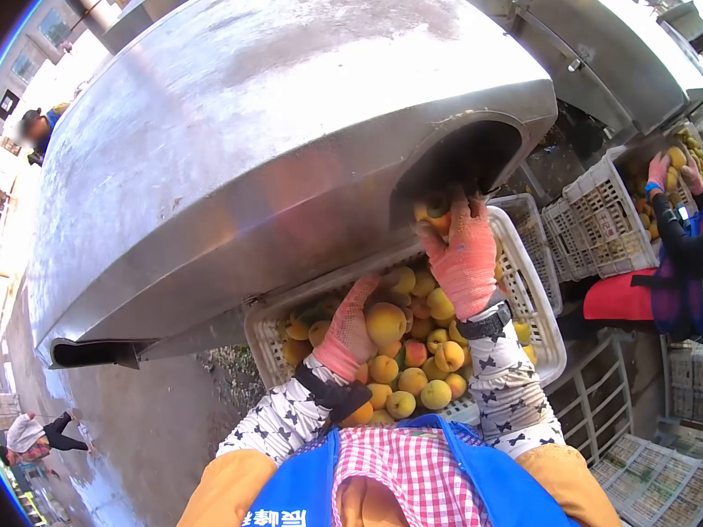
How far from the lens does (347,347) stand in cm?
34.3

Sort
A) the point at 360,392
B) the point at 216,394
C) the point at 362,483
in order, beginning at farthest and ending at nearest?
the point at 216,394, the point at 360,392, the point at 362,483

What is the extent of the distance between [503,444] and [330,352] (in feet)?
0.819

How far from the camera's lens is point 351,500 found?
159mm

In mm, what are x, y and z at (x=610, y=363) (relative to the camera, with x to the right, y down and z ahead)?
(1810, 715, 1234)

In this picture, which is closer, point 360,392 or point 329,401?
point 329,401

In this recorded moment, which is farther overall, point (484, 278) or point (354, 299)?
point (354, 299)

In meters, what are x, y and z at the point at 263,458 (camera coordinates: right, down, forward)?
(-0.106, 0.222, 0.253)

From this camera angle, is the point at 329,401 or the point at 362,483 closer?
the point at 362,483

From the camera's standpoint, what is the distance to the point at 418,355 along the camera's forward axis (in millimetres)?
557

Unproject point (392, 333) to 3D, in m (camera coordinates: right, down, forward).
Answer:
(0.052, 0.090, 0.351)

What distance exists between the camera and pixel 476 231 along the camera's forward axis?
0.947ft

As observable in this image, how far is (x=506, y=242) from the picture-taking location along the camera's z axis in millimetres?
480

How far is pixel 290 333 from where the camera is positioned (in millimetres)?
532

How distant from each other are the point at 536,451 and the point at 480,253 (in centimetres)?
23.6

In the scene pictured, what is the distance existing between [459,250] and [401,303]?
13.5 cm

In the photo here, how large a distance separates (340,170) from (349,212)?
0.195 ft

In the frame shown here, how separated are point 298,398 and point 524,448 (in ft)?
0.913

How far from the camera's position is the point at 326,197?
0.227 metres

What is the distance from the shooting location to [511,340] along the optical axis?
0.933ft

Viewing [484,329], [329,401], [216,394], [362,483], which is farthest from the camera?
[216,394]

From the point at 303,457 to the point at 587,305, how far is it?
2.965 feet

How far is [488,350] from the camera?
0.288 metres
